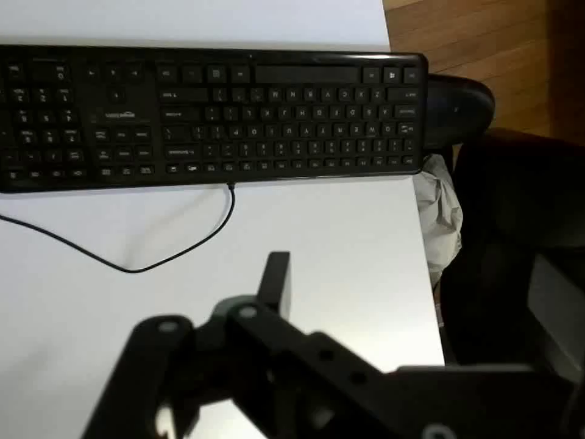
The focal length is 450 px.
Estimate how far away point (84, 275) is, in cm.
51.0
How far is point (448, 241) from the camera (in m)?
0.824
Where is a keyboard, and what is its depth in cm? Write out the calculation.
Location: (199, 119)
Opposite edges: (195, 183), (197, 48)
Apparent span = √((197 − 195)² + (183 − 48)²) = 135 px
Physical span ≈ 13.6 cm
Depth = focal length × physical span / apparent span = 450 × 13.6 / 135 = 45.3 cm
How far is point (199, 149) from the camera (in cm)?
47.3
